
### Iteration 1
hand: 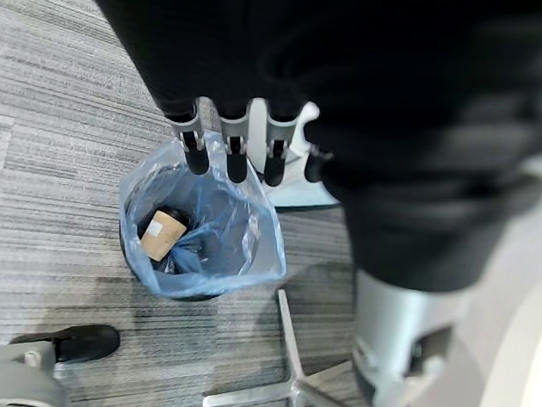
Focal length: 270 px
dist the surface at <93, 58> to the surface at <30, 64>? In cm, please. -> 11.8

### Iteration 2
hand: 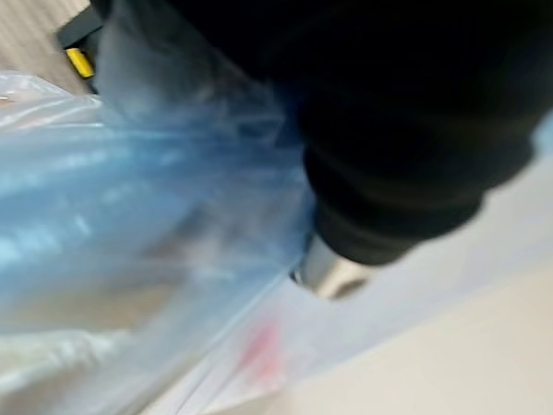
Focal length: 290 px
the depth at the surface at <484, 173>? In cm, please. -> 6.8
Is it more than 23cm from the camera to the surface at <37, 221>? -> no
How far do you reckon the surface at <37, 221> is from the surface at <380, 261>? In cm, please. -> 16.7
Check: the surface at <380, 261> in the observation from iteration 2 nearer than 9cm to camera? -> no
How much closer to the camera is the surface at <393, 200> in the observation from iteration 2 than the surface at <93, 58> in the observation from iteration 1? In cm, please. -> 55.0
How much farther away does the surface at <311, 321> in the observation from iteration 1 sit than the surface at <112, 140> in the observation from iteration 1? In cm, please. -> 14.1
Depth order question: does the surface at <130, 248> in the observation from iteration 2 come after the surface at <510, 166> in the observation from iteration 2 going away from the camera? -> yes
